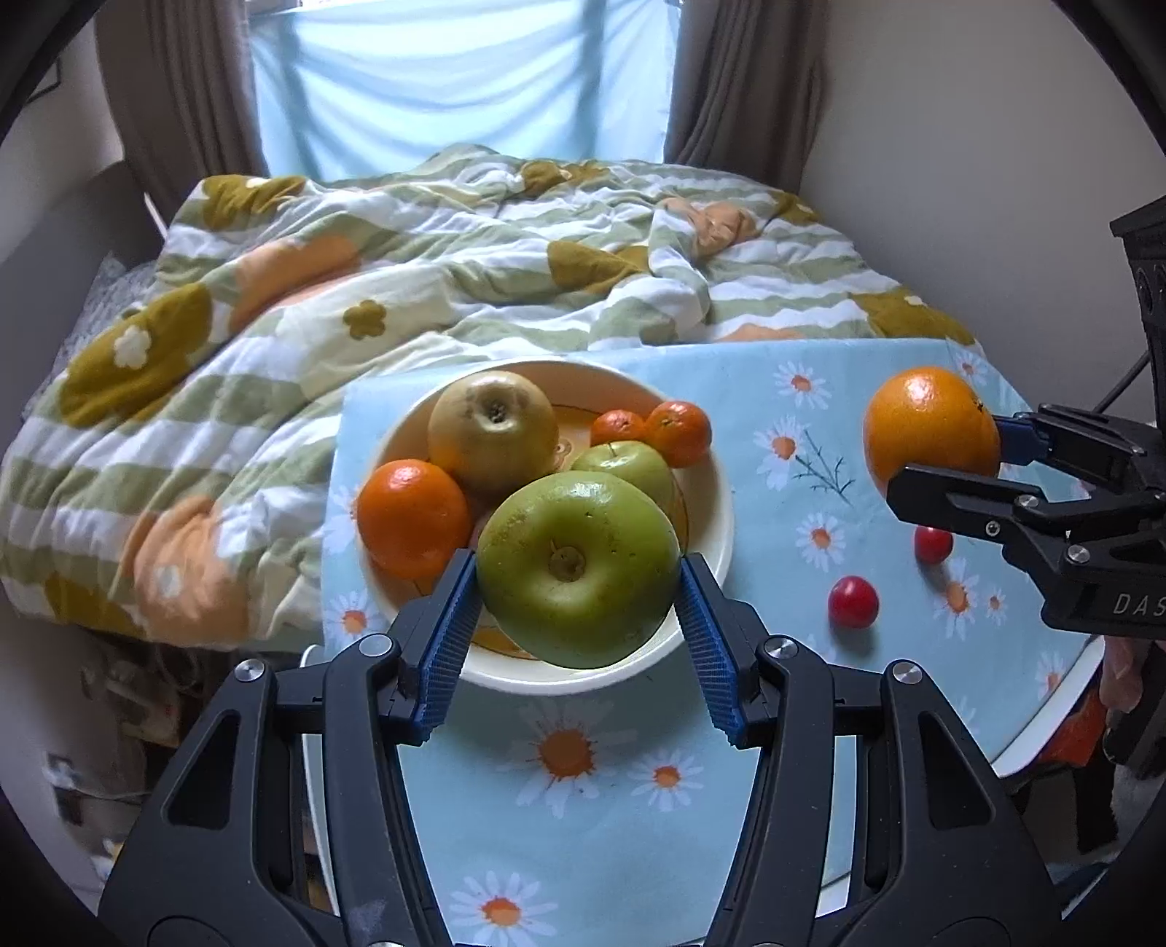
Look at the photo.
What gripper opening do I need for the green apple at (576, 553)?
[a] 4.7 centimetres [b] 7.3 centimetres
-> a
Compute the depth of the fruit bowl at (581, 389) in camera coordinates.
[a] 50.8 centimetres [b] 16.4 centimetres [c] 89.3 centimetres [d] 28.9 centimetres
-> d
